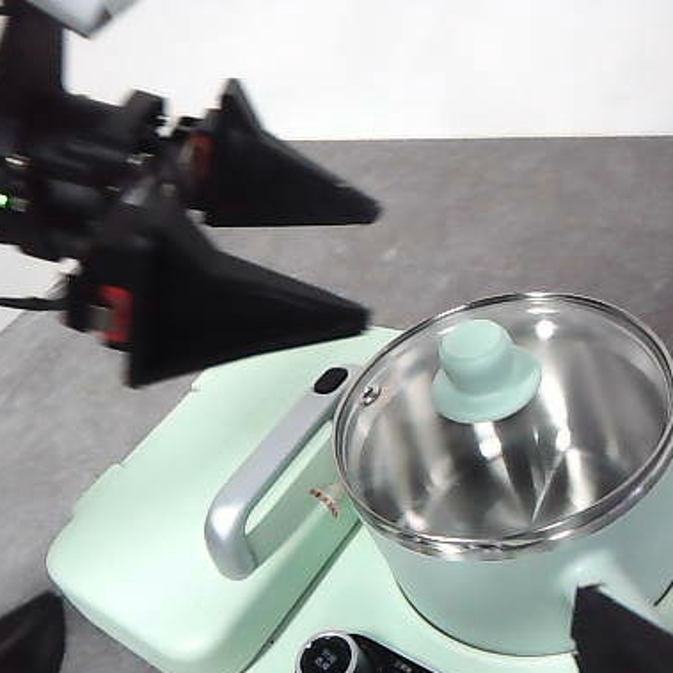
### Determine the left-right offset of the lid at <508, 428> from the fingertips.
Estimate: 8.2 centimetres right.

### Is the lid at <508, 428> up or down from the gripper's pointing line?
It's down.

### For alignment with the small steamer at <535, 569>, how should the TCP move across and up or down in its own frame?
Go 8.7 centimetres right and 10.0 centimetres down.

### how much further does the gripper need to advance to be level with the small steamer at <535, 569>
About 17.7 centimetres along the axis.

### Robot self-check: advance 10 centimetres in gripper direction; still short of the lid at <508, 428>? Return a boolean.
true

